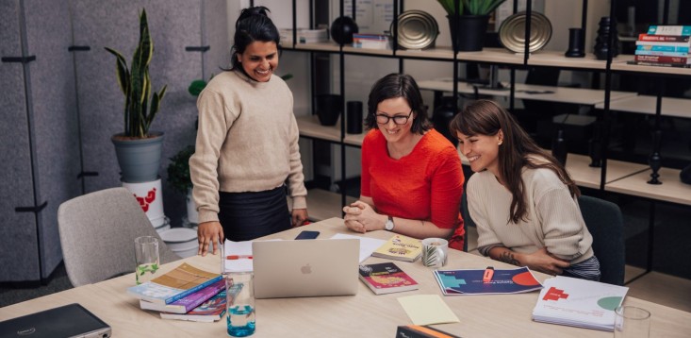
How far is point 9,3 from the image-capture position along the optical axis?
3.41m

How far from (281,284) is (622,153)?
3.90 metres

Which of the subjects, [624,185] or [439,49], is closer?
[624,185]

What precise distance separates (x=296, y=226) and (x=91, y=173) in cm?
194

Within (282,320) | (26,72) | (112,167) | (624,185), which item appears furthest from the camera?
(112,167)

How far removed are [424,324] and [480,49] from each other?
209 centimetres

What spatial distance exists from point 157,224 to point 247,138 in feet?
5.29

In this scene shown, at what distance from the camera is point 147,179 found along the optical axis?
388 cm

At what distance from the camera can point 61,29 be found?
12.6 ft

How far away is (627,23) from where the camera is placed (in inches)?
228

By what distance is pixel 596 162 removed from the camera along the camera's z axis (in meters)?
3.26

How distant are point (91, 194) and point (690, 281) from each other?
2.52 meters

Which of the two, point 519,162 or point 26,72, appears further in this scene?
point 26,72

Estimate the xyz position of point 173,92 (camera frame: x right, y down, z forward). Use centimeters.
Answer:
(-101, -45, 409)

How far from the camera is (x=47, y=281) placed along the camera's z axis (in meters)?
3.75

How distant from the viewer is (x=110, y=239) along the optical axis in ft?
7.98

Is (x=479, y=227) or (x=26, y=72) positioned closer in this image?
(x=479, y=227)

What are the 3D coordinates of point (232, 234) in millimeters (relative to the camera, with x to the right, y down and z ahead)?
(-434, 251, 2662)

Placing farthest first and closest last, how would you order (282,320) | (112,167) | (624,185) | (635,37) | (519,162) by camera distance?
(635,37)
(112,167)
(624,185)
(519,162)
(282,320)

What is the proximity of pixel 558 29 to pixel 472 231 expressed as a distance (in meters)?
2.56

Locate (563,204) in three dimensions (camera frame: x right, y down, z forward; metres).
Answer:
(0.65, 0.11, 2.08)

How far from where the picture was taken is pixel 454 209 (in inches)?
94.6

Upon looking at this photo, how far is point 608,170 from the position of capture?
322 cm
